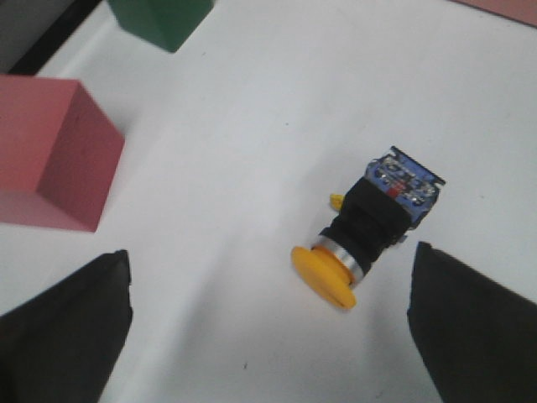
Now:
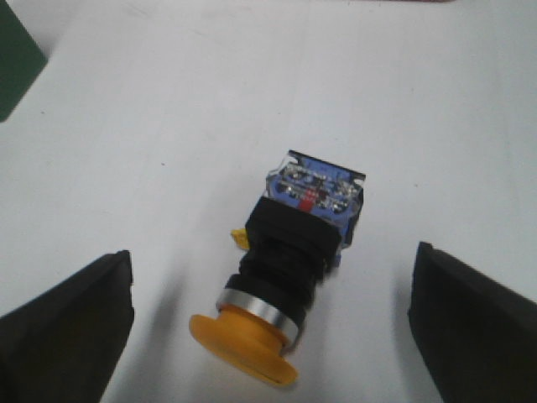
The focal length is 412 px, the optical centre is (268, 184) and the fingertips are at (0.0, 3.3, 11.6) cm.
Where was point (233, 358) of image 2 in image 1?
[314, 281]
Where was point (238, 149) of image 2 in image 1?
[348, 129]
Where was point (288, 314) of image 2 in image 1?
[359, 264]
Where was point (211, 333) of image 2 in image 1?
[305, 261]
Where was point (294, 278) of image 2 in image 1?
[370, 242]
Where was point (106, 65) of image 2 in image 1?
[258, 23]
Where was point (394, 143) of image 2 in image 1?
[478, 158]
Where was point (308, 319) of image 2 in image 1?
[372, 270]
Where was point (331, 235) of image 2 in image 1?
[405, 220]
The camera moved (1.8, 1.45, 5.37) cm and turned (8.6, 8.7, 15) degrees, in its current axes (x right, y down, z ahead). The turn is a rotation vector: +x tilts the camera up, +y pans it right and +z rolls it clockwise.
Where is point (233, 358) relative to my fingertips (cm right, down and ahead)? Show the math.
Same point in image 1: (314, 281)
Lens distortion: small
Without the rotation = (314, 281) rotated by (-8.6, -8.7, -15) degrees = (285, 339)
Shift in x = 285 - 233 = 52 px
Pixels from centre = 285 - 268 = 17 px
Depth = (focal length * move right - pixels from centre * move ahead) / shift = (412 * 1.8 - 17 * 5.37) / 52 = (741.6 - 91.29) / 52 = 650.31 / 52 = 12.5 cm
Right of the camera = (x - centre x) * depth / focal length = (233 - 268) * 12.5 / 412 = -1.1 cm
Down from the camera = (y - centre y) * depth / focal length = (358 - 184) * 12.5 / 412 = 5.3 cm
From the fingertips = (right, down, depth) - fingertips = (-1.1, 5.3, 12.5) - (0.0, 3.3, 11.6) = (-1.1, 2.0, 0.9) cm
Would the fingertips close on that exact spot? no
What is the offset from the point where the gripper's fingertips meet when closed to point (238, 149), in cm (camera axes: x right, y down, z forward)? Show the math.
Same point in image 1: (348, 129)
Lens distortion: small
Without the rotation = (348, 129) rotated by (-8.6, -8.7, -15) degrees = (276, 181)
Shift in x = 276 - 238 = 38 px
Pixels from centre = 276 - 268 = 8 px
Depth = (focal length * move right - pixels from centre * move ahead) / shift = (412 * 1.8 - 8 * 5.37) / 38 = (741.6 - 42.96) / 38 = 698.64 / 38 = 18.4 cm
Right of the camera = (x - centre x) * depth / focal length = (238 - 268) * 18.4 / 412 = -1.3 cm
Down from the camera = (y - centre y) * depth / focal length = (149 - 184) * 18.4 / 412 = -1.6 cm
From the fingertips = (right, down, depth) - fingertips = (-1.3, -1.6, 18.4) - (0.0, 3.3, 11.6) = (-1.3, -4.9, 6.8) cm
Would the fingertips close on that exact spot? no
